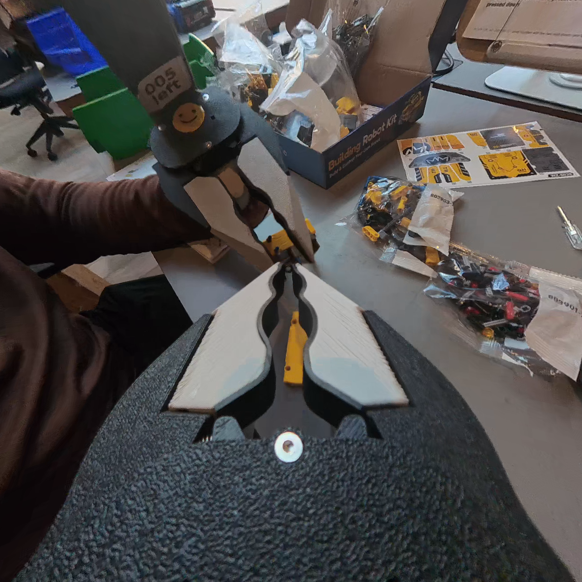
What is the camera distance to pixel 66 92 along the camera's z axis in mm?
577

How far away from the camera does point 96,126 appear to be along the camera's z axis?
18.28 inches

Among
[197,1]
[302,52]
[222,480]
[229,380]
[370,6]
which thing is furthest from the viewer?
[197,1]

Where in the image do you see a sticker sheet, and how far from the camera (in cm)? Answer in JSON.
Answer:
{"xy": [485, 154], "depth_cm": 34.4}

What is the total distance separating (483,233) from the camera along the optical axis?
277mm

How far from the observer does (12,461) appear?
21.2 cm

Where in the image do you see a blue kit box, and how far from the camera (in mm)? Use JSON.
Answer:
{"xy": [362, 148], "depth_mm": 356}

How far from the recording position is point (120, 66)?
0.140m

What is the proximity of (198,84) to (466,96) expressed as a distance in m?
0.503

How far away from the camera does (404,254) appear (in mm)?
271

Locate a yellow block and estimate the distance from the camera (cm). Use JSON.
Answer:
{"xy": [277, 240], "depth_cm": 30.2}

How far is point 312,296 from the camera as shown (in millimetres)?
106

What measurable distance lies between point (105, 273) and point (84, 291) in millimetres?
529

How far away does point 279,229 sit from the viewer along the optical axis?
0.338 metres

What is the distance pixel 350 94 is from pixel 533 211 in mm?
291

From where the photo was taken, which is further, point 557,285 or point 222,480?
point 557,285

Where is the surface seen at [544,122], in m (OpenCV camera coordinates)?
(0.369, -0.245, 0.356)

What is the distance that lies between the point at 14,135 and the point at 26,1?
3.556m

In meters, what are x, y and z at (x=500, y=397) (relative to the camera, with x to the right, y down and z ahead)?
(0.169, 0.086, 0.197)

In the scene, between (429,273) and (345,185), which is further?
(345,185)
